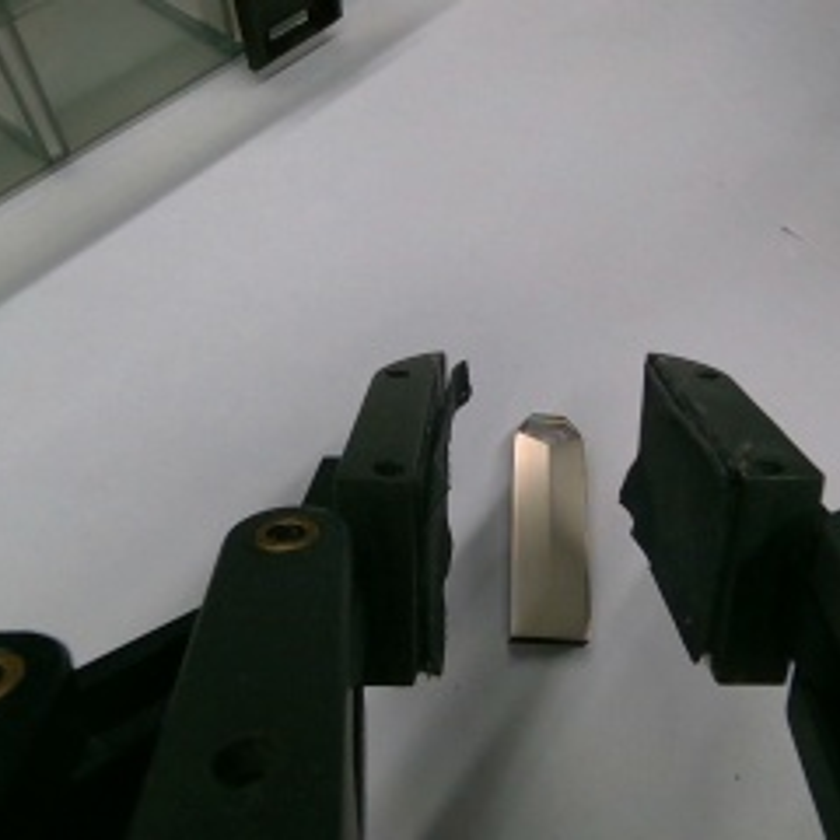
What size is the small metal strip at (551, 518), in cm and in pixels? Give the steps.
Actual size ≈ 3.7 cm
Opposite edges: (551, 418), (551, 642)
Apparent size = 642 − 418 = 224 px
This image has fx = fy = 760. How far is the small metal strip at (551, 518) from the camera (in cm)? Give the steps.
Depth = focal length × actual size / apparent size = 760 × 3.7 / 224 = 12.6 cm
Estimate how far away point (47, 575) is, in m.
0.112
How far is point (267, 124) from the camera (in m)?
0.165
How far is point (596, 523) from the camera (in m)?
0.127
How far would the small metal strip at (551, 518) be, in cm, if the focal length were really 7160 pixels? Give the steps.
Depth = focal length × actual size / apparent size = 7160 × 3.7 / 224 = 118.3 cm
